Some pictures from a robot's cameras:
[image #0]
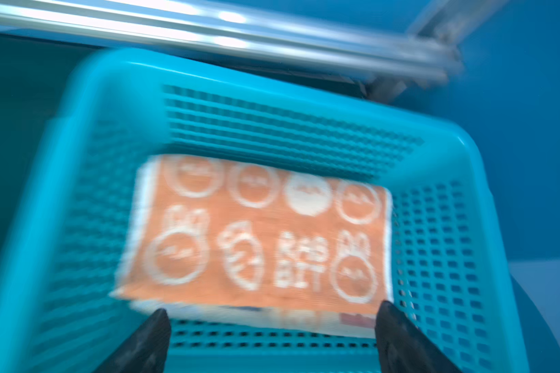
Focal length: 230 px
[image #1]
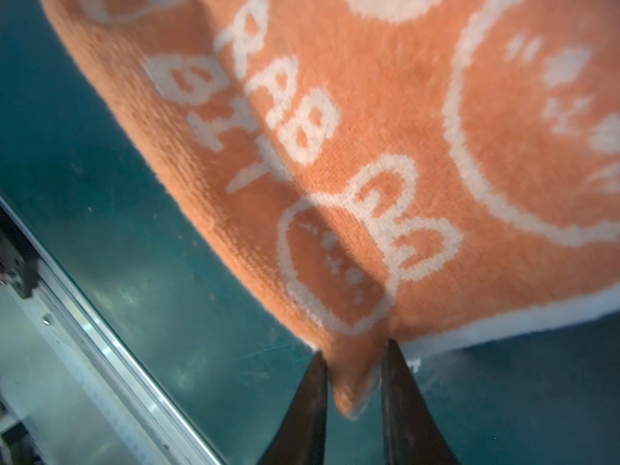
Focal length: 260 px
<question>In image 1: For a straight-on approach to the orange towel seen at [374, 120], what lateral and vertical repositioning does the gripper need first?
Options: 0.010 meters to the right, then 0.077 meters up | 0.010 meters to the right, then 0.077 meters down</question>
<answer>0.010 meters to the right, then 0.077 meters up</answer>
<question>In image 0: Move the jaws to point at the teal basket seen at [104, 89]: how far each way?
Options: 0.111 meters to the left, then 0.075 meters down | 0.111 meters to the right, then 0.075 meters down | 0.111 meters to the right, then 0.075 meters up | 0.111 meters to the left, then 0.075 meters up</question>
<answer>0.111 meters to the left, then 0.075 meters up</answer>
